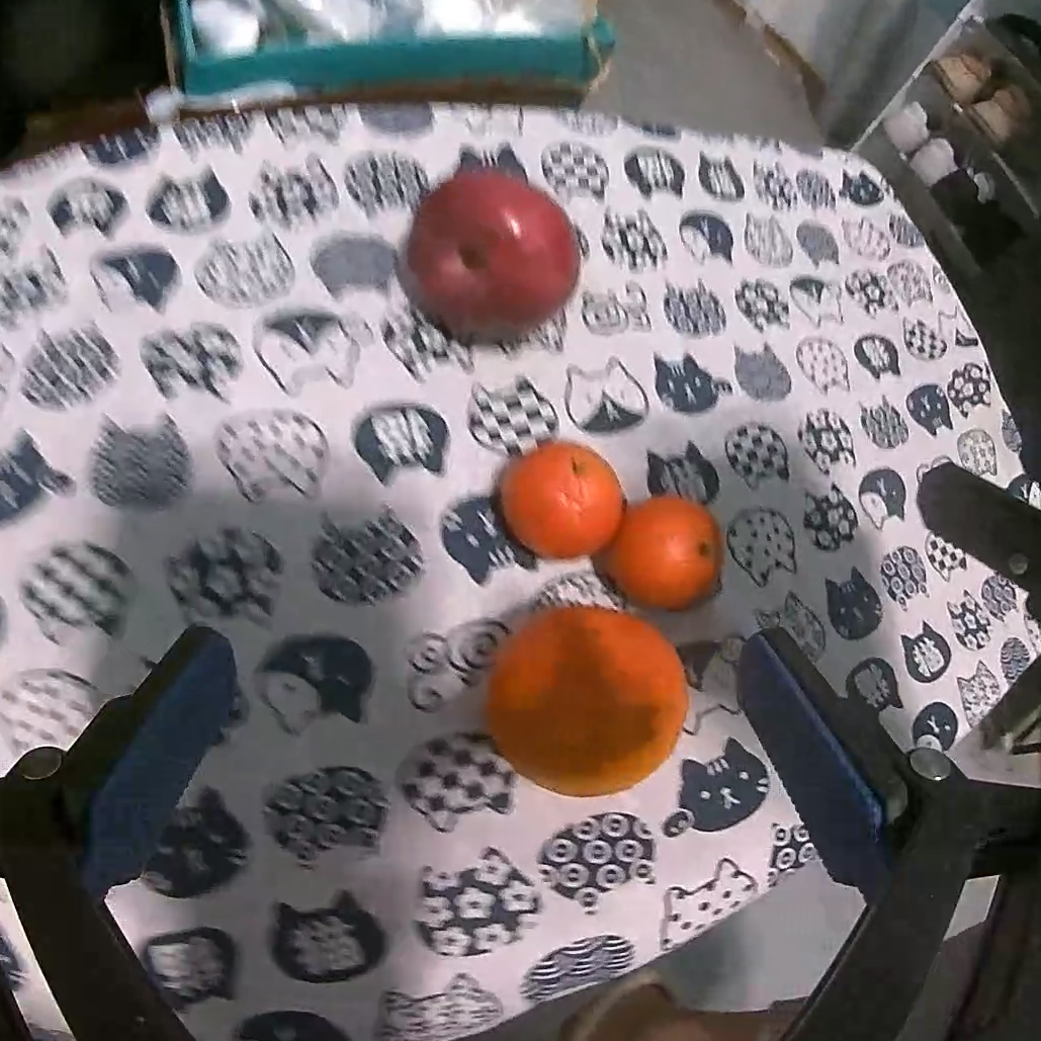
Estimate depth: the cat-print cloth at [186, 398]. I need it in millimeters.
219 millimetres
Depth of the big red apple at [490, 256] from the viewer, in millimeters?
228 millimetres
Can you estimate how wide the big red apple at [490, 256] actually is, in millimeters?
70 millimetres
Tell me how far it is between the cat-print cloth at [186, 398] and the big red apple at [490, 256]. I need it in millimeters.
129 millimetres
